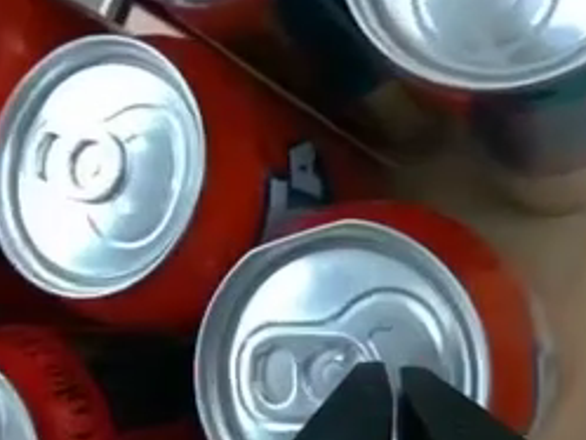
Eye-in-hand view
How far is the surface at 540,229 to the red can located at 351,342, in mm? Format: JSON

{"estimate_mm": 175}

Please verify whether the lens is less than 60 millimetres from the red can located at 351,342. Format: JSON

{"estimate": false}

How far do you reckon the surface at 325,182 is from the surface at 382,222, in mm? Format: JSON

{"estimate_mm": 53}

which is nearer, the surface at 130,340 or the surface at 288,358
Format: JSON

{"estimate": "surface at 288,358"}

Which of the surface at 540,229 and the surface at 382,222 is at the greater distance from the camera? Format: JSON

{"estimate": "surface at 540,229"}

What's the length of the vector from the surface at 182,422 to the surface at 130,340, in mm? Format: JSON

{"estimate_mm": 23}

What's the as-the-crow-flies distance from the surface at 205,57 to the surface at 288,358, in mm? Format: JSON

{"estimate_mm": 68}

